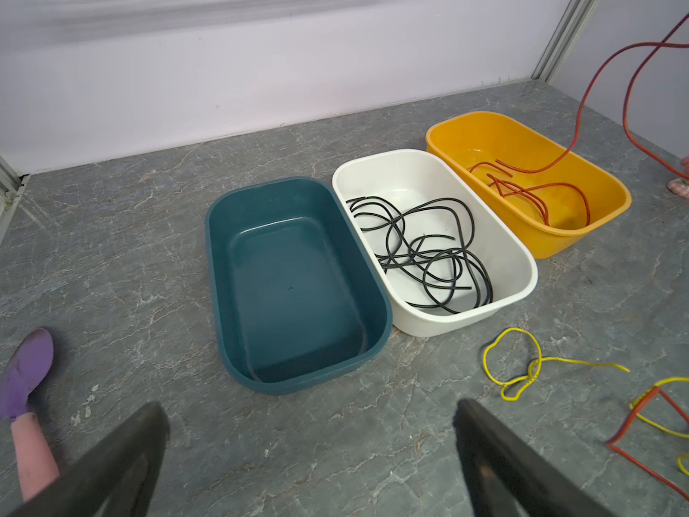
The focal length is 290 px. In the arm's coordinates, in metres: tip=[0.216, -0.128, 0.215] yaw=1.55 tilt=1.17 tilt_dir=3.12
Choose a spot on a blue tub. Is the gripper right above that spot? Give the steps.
Blue tub: at (300, 298)
Spot straight below the gripper: (305, 482)
Error right in the picture ≈ -0.003 m
Error up in the picture ≈ 0.169 m
Picture right, in the arm's axes = (cos(yaw), sin(yaw)) = (cos(1.55), sin(1.55)) = (0.021, 1.000)
Picture up, in the arm's axes = (-sin(yaw), cos(yaw)) = (-1.000, 0.021)
Move = error right × picture right + error up × picture up = -0.003 × (0.021, 1.000) + 0.169 × (-1.000, 0.021) = (-0.169, 0.001) m
New position = tip + move = (0.216, -0.128) + (-0.169, 0.001) = (0.047, -0.127) m
Distance to move = √((-0.169)² + 0.001²) = 0.169 m
Lined up (within 0.02 m)? 0.169 ≥ 0.02, so no
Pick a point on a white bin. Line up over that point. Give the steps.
White bin: at (407, 176)
Spot straight below the gripper: (305, 482)
Error right in the picture ≈ 0.162 m
Error up in the picture ≈ 0.349 m
Picture right, in the arm's axes = (cos(yaw), sin(yaw)) = (cos(1.55), sin(1.55)) = (0.021, 1.000)
Picture up, in the arm's axes = (-sin(yaw), cos(yaw)) = (-1.000, 0.021)
Move = error right × picture right + error up × picture up = 0.162 × (0.021, 1.000) + 0.349 × (-1.000, 0.021) = (-0.346, 0.169) m
New position = tip + move = (0.216, -0.128) + (-0.346, 0.169) = (-0.130, 0.041) m
Distance to move = √((-0.346)² + 0.169²) = 0.385 m
Lined up already (within 0.02 m)? 0.385 ≥ 0.02, so no
